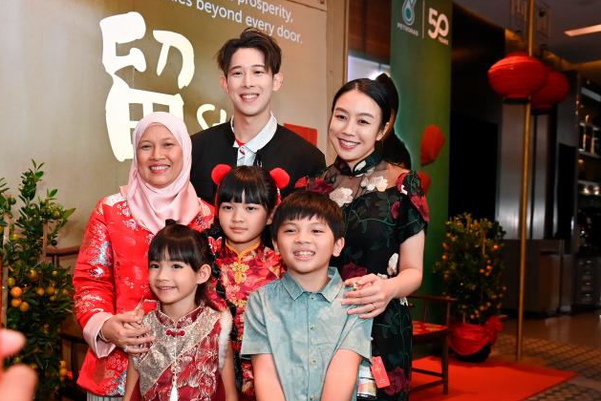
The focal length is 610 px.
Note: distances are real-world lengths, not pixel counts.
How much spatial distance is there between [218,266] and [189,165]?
0.31 metres

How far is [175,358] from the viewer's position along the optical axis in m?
1.50

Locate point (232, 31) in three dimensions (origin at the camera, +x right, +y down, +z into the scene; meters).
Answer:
(-0.40, -0.99, 3.67)

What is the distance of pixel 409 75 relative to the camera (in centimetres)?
535

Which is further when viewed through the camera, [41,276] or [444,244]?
[444,244]

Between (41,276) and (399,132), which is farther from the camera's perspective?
(399,132)

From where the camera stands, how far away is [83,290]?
1.66m

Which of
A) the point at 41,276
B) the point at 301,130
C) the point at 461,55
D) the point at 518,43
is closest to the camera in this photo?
the point at 41,276

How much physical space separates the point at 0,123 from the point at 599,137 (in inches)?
377

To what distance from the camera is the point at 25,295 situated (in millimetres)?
2296

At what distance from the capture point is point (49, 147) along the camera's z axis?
2819 millimetres

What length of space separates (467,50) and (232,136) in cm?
568

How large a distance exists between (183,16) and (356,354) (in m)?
2.48

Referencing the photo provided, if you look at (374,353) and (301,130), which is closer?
(374,353)

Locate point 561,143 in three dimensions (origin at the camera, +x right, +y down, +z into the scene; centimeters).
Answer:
(370, -79, 902)

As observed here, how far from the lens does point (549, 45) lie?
915 centimetres

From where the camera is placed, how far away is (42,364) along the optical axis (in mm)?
2337

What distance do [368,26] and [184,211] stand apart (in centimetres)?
360

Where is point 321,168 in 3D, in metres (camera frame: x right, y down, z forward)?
(0.07, -0.11, 2.08)

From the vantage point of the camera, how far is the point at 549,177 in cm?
895

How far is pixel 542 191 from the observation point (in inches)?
355

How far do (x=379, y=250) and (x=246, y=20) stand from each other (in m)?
2.47

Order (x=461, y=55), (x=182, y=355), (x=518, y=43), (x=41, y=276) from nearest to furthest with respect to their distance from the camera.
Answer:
(x=182, y=355) → (x=41, y=276) → (x=461, y=55) → (x=518, y=43)
